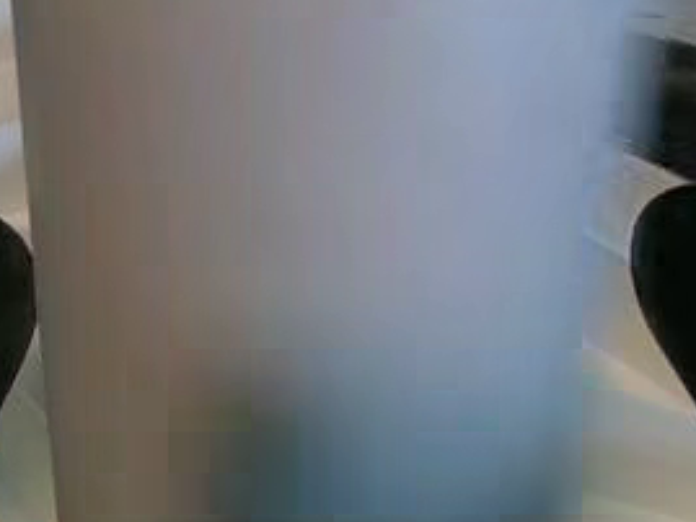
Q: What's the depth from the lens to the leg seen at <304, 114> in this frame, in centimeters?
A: The depth is 7.5 centimeters.
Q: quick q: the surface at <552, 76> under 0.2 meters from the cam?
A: yes
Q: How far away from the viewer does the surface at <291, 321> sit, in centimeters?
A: I'd estimate 8.0 centimeters.
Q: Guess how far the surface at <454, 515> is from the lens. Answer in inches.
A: Somewhere near 3.6 inches.
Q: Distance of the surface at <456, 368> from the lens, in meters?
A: The depth is 0.083 meters.
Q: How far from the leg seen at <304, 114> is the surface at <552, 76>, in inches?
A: Just about 0.8 inches.
